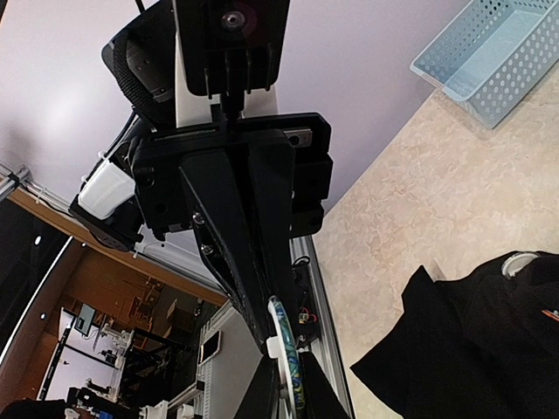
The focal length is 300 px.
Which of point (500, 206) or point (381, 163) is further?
point (381, 163)

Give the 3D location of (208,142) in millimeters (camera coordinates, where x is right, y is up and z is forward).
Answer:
(-31, 29, 123)

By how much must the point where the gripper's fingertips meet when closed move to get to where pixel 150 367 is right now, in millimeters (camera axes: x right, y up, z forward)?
(-43, 2, -13)

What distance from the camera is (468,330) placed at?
24.5 centimetres

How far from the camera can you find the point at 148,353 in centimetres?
295.6

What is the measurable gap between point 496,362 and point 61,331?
3888 mm

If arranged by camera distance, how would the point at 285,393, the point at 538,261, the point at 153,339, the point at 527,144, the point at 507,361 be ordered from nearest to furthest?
the point at 285,393
the point at 538,261
the point at 507,361
the point at 527,144
the point at 153,339

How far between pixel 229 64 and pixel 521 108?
45.2 cm

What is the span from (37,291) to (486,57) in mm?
5444

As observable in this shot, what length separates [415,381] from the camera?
7.7 cm

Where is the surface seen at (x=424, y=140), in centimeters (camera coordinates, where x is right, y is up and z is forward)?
(26.3, 12.7, 49.8)

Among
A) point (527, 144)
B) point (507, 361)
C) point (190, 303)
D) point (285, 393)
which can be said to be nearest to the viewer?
point (285, 393)

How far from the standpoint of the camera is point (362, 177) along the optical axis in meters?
0.62

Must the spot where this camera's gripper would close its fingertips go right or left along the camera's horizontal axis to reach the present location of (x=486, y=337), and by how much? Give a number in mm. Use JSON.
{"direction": "right", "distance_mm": 197}

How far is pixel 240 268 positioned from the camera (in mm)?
98

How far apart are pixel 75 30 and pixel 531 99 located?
82.4 centimetres

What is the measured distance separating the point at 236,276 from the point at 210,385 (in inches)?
31.61

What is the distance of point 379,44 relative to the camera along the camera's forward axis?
20.51 inches

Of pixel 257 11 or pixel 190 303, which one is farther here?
pixel 190 303

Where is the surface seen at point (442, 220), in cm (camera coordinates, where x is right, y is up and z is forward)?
(23.3, -1.6, 38.9)

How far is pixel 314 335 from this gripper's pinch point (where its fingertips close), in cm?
43.7

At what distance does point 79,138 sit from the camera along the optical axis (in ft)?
1.83

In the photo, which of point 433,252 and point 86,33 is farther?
point 86,33

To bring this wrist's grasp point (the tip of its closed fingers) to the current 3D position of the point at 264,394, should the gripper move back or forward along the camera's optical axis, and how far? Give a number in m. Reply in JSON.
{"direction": "back", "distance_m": 0.022}

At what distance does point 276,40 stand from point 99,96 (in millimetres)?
603

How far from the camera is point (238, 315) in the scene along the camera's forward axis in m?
0.80

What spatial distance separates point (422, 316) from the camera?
318 millimetres
